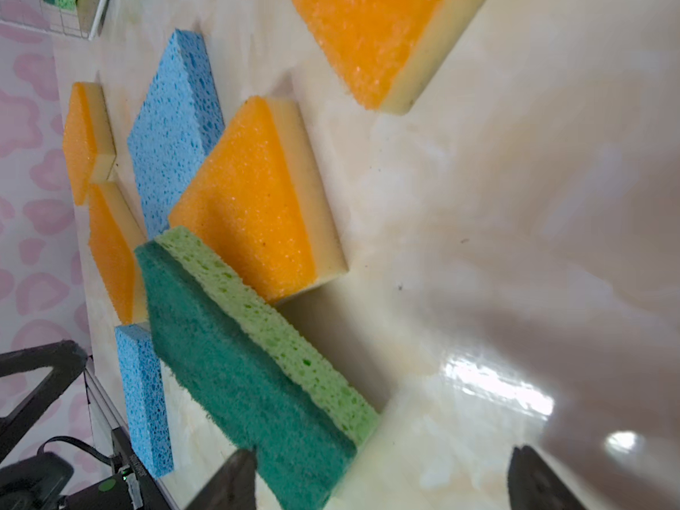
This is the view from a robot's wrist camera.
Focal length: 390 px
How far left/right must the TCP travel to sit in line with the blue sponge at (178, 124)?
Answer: Left 10.7cm
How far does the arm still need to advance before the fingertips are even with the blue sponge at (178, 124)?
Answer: 15.5cm
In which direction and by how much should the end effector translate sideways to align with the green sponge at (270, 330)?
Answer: Left 4.0cm
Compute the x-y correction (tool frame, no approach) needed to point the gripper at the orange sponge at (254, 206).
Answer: Left 4.7cm, then up 3.3cm
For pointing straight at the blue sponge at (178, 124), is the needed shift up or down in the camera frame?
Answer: Up
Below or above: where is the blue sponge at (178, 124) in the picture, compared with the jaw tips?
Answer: Above
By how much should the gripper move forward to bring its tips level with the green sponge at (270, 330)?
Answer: 5.6cm
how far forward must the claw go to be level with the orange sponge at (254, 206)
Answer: 8.2cm
